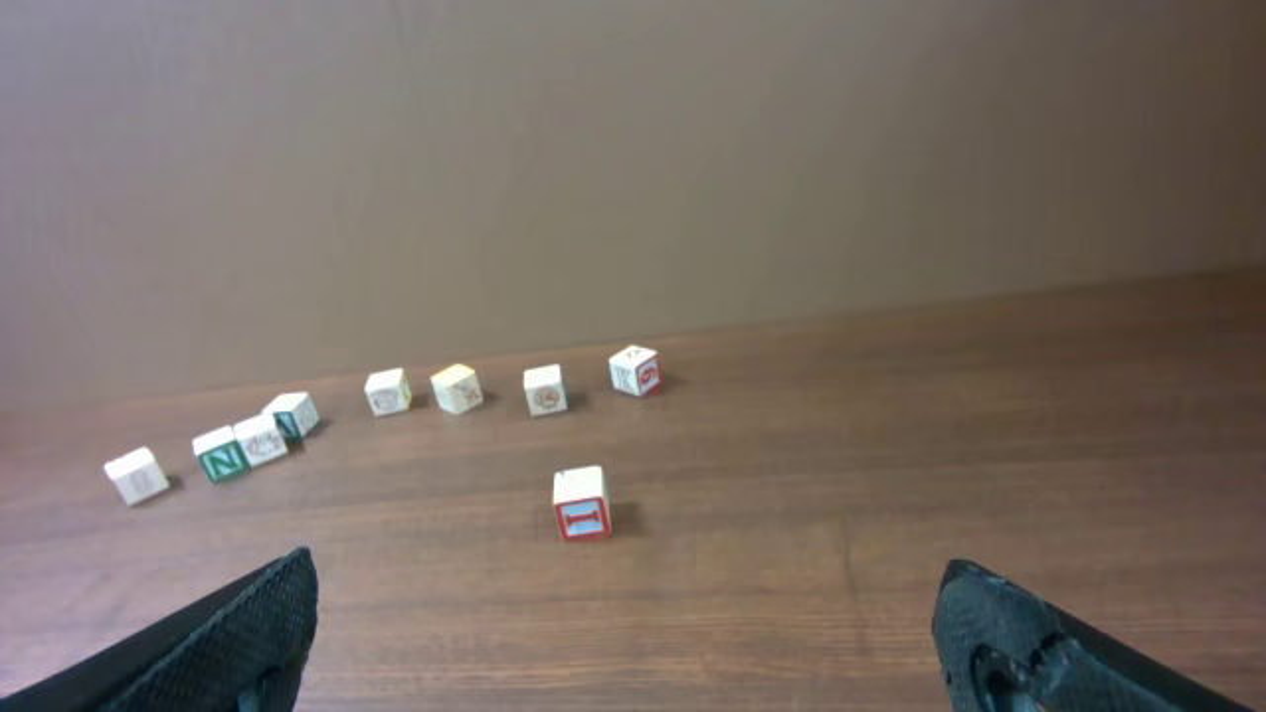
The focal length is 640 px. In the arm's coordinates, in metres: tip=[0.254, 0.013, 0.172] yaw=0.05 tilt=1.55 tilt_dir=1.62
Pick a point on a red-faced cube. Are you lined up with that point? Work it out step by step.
Red-faced cube: at (635, 364)
Spot straight below the gripper: below the image
Offset right in the image ≈ -0.019 m
Offset up in the image ≈ 0.394 m
Image right, in the arm's axes = (cos(yaw), sin(yaw)) = (cos(0.05), sin(0.05)) = (0.999, 0.050)
Image up, in the arm's axes = (-sin(yaw), cos(yaw)) = (-0.050, 0.999)
Move = offset right × image right + offset up × image up = -0.019 × (0.999, 0.050) + 0.394 × (-0.050, 0.999) = (-0.039, 0.393) m
Goal = tip + move = (0.254, 0.013) + (-0.039, 0.393) = (0.215, 0.406) m
Length of the move = √((-0.039)² + 0.393²) = 0.395 m
Lined up (within 0.02 m)? 0.395 ≥ 0.02, so no
